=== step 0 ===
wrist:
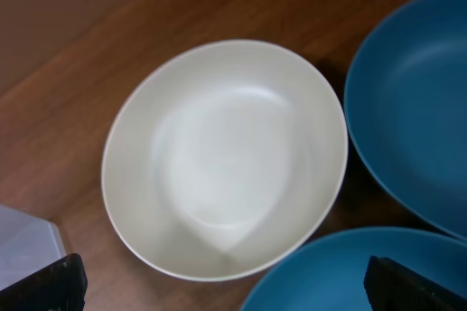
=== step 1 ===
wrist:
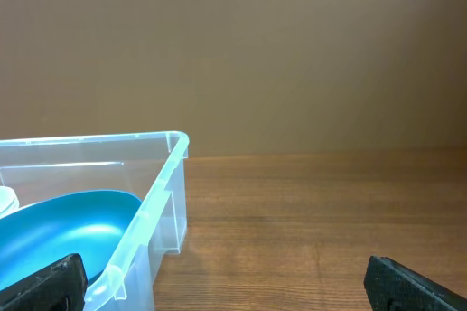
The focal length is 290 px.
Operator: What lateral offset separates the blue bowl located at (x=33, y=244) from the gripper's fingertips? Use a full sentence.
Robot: Seen from the wrist camera, the blue bowl located at (x=33, y=244) is offset from the fingertips by 24.4 cm left.
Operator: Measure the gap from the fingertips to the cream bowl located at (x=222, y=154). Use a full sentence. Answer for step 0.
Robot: The cream bowl located at (x=222, y=154) lies roughly 19.1 cm from the fingertips.
